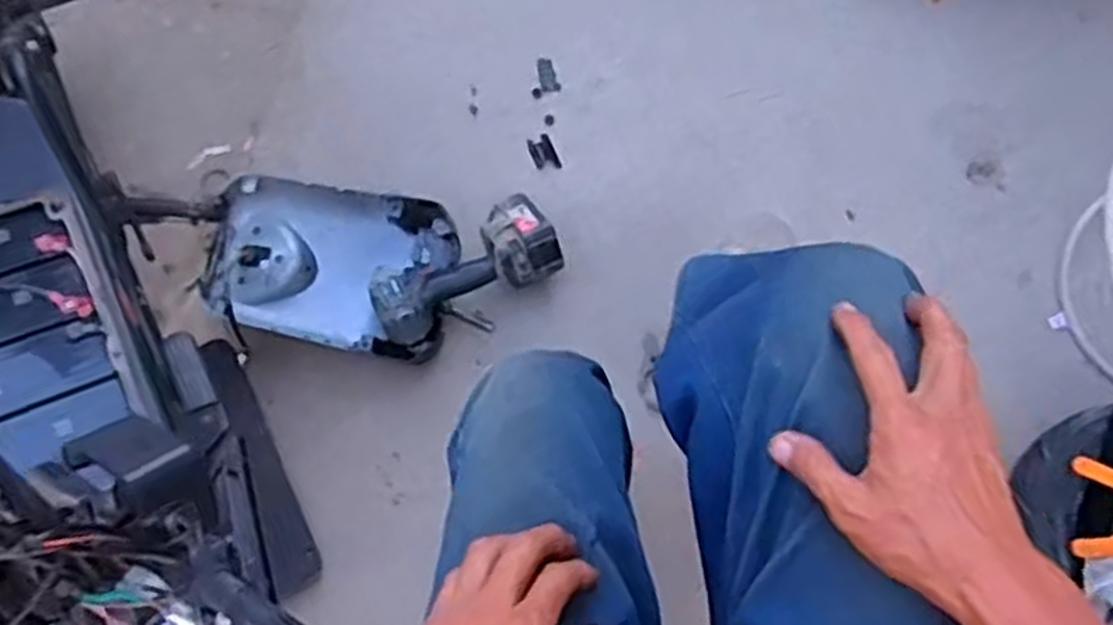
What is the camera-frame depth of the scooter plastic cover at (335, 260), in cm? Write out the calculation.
Edges: (220, 215), (463, 258)
Real size across the line of sight ≈ 32.2 cm
Size in pixels = √((463 − 220)² + (258 − 215)²) = 247 px
Focal length ≈ 920 px
Depth = focal length × real size ÷ size in pixels = 920 × 32.2 ÷ 247 = 119.9 cm
